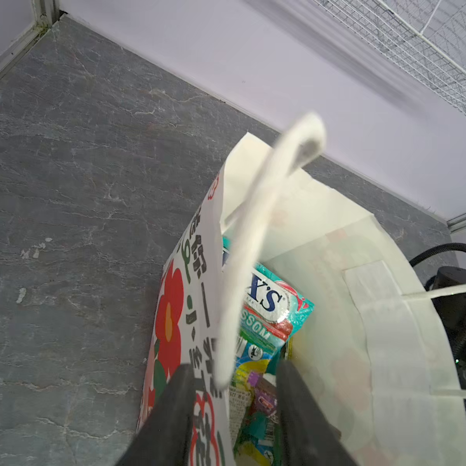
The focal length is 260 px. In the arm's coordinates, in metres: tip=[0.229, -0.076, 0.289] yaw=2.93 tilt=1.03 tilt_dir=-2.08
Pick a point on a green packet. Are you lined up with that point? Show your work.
Green packet: at (277, 309)
Where the gripper would land if it went straight down: (129, 383)
Error right in the picture ≈ 0.118 m
Error up in the picture ≈ 0.061 m
Picture right, in the arm's axes = (cos(yaw), sin(yaw)) = (cos(2.93), sin(2.93)) = (-0.978, 0.210)
Picture up, in the arm's axes = (-sin(yaw), cos(yaw)) = (-0.210, -0.978)
Move = error right * picture right + error up * picture up = 0.118 * (-0.978, 0.210) + 0.061 * (-0.210, -0.978) = (-0.128, -0.035) m
Goal = tip + move = (0.229, -0.076) + (-0.128, -0.035) = (0.101, -0.111) m
Distance to move = sqrt((-0.128)^2 + (-0.035)^2) = 0.133 m
Lined up (within 0.02 m)? 0.133 >= 0.02, so no
